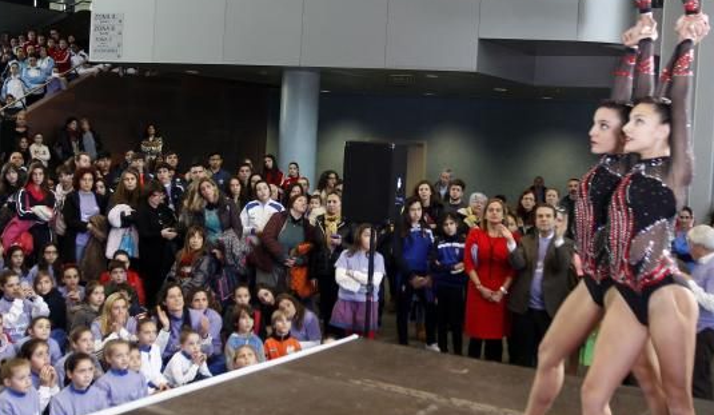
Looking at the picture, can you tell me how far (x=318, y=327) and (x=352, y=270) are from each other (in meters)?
0.63

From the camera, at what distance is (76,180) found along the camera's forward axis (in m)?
9.06

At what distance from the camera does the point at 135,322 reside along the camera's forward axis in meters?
6.55

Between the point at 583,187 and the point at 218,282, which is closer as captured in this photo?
the point at 583,187

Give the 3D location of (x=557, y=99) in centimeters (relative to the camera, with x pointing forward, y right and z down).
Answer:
(1684, 352, -191)

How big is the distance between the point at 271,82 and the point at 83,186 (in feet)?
27.2

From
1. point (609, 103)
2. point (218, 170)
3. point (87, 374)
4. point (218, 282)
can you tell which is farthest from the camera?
point (218, 170)

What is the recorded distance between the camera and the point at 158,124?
16122 millimetres

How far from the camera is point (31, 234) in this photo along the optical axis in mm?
8744

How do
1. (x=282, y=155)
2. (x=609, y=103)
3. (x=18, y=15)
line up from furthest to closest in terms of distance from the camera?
1. (x=18, y=15)
2. (x=282, y=155)
3. (x=609, y=103)

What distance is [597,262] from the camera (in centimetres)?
311

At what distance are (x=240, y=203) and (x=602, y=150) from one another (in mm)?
6951

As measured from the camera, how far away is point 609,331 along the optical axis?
3029 mm

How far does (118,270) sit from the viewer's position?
288 inches

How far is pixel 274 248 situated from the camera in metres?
8.15

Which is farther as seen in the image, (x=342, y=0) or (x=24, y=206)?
(x=342, y=0)

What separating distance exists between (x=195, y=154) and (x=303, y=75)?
4.80 m

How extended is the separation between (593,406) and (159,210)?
21.0 ft

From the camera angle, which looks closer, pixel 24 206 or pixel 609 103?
pixel 609 103

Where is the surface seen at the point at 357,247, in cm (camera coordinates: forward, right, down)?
(776, 0, 33)

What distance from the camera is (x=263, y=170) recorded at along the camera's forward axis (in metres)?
11.7

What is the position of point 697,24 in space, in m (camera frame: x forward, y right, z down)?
(3.11, 1.10, -0.59)

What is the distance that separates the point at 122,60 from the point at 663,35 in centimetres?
751
